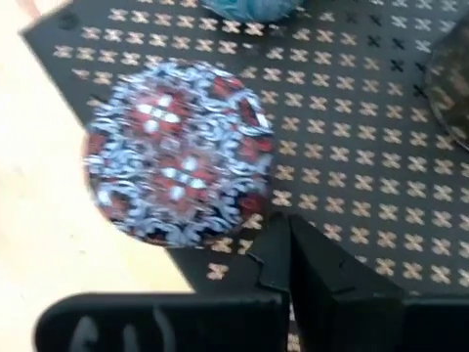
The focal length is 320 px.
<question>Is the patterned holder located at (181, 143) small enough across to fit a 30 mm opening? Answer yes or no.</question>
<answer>No.</answer>
